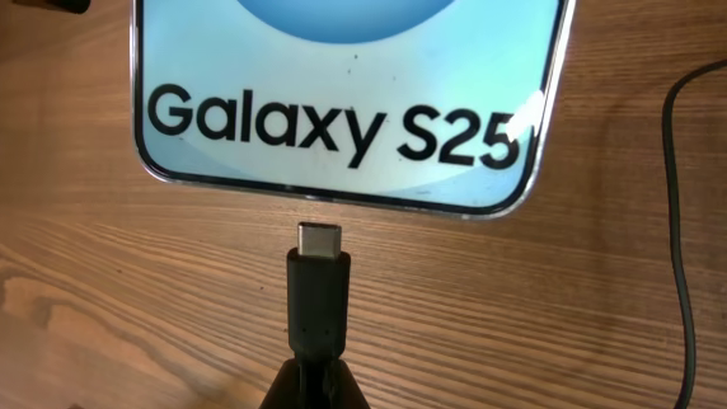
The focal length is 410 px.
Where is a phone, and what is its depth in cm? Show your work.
Position in the image: (369, 102)
Edges: (134, 109), (550, 109)
Apparent size = 550 − 134 = 416 px
True size ≈ 7.0 cm
Distance from the camera = focal length × true size ÷ apparent size = 410 × 7.0 ÷ 416 = 6.9 cm
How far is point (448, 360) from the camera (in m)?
0.289
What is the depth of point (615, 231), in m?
0.246
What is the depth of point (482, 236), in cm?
28.3
